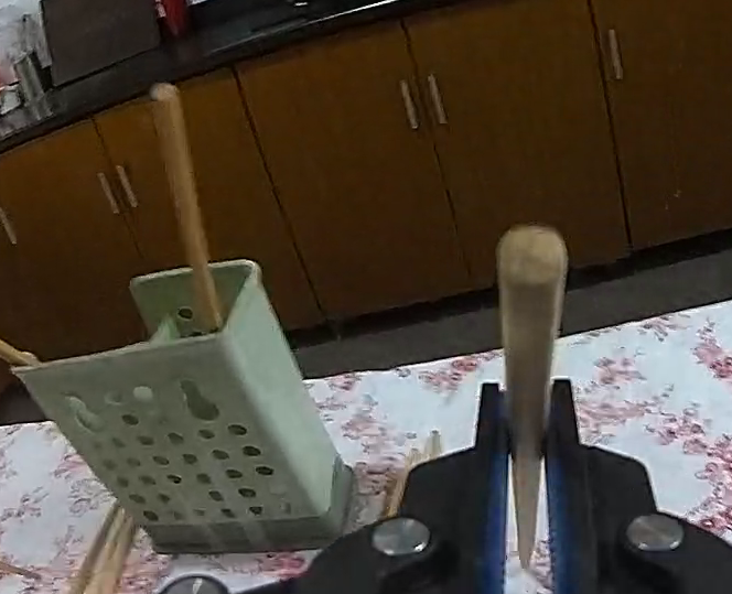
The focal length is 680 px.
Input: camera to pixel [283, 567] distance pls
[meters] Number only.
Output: 0.343
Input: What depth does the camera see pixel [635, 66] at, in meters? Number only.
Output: 1.272
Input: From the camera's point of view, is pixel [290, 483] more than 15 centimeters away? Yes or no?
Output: yes
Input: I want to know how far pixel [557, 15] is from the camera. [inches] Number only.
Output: 48.9
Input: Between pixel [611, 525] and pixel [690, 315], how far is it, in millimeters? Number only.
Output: 369
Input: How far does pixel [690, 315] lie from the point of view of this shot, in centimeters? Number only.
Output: 40.5
